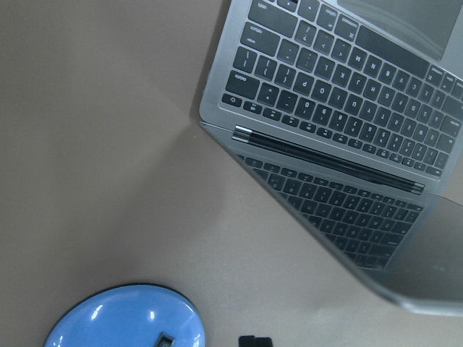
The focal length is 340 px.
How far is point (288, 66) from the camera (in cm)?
27.6
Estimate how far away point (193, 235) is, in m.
0.297
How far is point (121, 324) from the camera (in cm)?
27.8
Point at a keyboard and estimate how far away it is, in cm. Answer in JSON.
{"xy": [312, 72], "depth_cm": 28.6}
